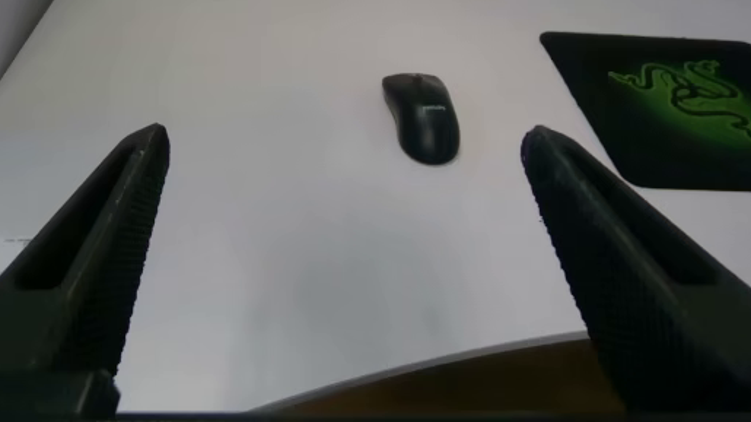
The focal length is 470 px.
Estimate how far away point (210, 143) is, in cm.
41.8
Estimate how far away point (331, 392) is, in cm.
28.1
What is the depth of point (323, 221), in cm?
36.6
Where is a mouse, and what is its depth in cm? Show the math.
Pixel: (416, 94)
Edges: (397, 126), (452, 107)
Size in the image = sqrt((452 - 397)^2 + (126 - 107)^2) = 58 px
True size: about 5.1 cm
Distance from the camera = focal length * true size / size in the image = 470 * 5.1 / 58 = 41.3 cm
